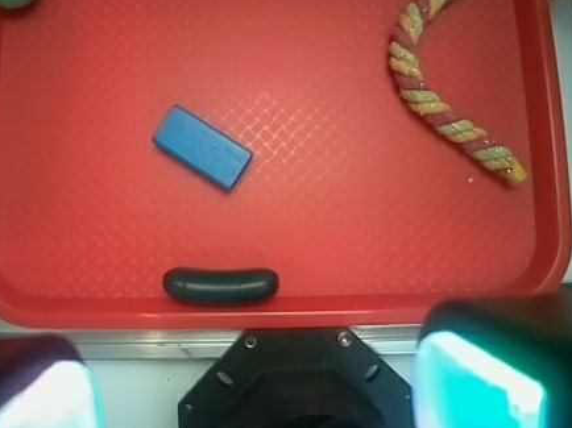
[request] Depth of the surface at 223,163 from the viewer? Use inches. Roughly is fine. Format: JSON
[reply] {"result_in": 11}
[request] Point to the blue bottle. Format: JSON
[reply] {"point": null}
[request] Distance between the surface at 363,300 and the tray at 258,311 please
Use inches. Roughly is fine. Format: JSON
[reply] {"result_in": 3}
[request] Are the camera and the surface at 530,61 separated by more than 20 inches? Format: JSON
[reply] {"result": false}
